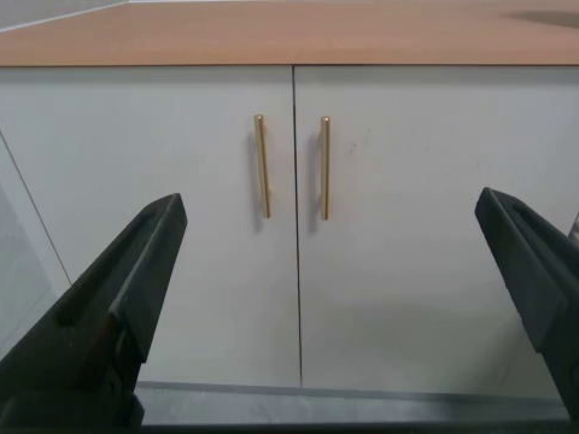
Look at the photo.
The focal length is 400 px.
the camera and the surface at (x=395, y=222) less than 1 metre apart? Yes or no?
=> yes
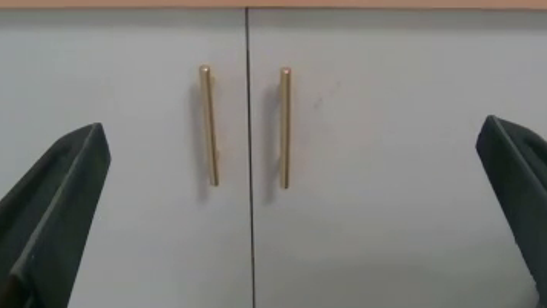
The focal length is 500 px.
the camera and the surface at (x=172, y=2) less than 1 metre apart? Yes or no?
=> yes
